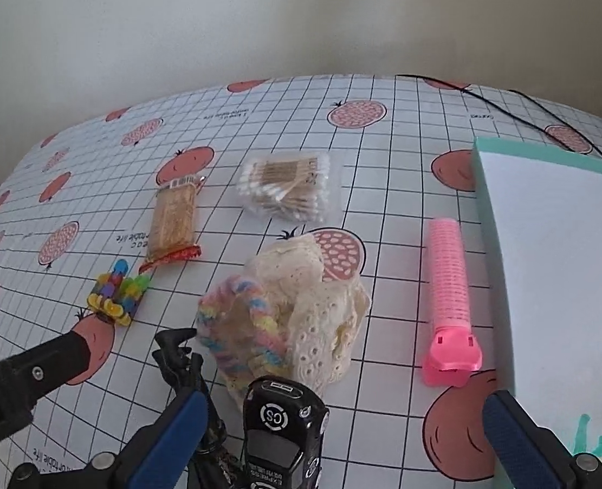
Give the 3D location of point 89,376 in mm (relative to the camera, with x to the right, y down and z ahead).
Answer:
(-170, 94, 208)

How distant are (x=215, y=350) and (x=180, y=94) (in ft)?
1.657

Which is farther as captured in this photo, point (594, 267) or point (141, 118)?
point (141, 118)

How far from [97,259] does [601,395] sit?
42.7 centimetres

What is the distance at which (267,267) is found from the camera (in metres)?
0.181

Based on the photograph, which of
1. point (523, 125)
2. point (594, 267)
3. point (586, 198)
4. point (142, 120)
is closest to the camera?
point (594, 267)

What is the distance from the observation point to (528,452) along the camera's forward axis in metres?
0.058

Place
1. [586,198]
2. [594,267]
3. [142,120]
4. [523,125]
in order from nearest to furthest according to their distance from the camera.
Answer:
[594,267] → [586,198] → [523,125] → [142,120]

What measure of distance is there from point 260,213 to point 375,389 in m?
0.168

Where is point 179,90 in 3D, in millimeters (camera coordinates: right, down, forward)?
(-253, -319, 600)

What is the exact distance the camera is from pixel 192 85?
586 millimetres

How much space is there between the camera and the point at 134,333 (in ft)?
0.737

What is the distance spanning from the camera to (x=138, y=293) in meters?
0.228

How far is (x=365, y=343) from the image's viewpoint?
18.8 centimetres

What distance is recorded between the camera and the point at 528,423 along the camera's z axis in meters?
0.066

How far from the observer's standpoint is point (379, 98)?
381 millimetres

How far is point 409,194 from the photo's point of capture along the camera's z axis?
0.262 metres

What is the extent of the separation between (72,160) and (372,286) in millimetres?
569

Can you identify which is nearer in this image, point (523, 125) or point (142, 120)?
point (523, 125)

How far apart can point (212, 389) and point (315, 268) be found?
0.320 feet

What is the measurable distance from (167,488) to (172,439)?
0.014 m

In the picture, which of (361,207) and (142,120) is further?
(142,120)

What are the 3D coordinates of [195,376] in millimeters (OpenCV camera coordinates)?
(-57, 66, 158)
